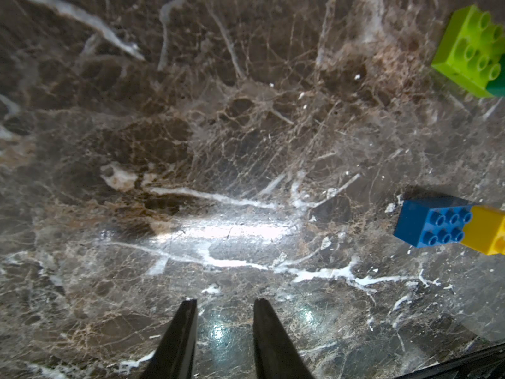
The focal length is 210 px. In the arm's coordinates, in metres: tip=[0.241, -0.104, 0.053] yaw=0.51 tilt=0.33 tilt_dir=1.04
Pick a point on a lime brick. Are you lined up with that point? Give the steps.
Lime brick: at (474, 44)
Where the gripper would land: (204, 251)
Gap right in the picture ≈ 0.179 m
Gap up in the picture ≈ 0.119 m
Picture right, in the arm's axes = (cos(yaw), sin(yaw)) = (cos(0.51), sin(0.51)) = (0.873, 0.488)
Picture up, in the arm's axes = (-sin(yaw), cos(yaw)) = (-0.488, 0.873)
Move = gap right · picture right + gap up · picture up = 0.179 · (0.873, 0.488) + 0.119 · (-0.488, 0.873) = (0.098, 0.191) m
Target = tip + move = (0.241, -0.104) + (0.098, 0.191) = (0.339, 0.087) m
Length of the move = √(0.098² + 0.191²) = 0.215 m
Lined up (within 0.02 m)? 0.215 ≥ 0.02, so no
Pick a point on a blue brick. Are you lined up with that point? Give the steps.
Blue brick: at (432, 220)
Where the gripper would land: (204, 251)
Gap right in the picture ≈ 0.172 m
Gap up in the picture ≈ 0.007 m
Picture right, in the arm's axes = (cos(yaw), sin(yaw)) = (cos(0.51), sin(0.51)) = (0.873, 0.488)
Picture up, in the arm's axes = (-sin(yaw), cos(yaw)) = (-0.488, 0.873)
Move = gap right · picture right + gap up · picture up = 0.172 · (0.873, 0.488) + 0.007 · (-0.488, 0.873) = (0.147, 0.090) m
Target = tip + move = (0.241, -0.104) + (0.147, 0.090) = (0.388, -0.014) m
Length of the move = √(0.147² + 0.090²) = 0.172 m
Lined up (within 0.02 m)? 0.172 ≥ 0.02, so no
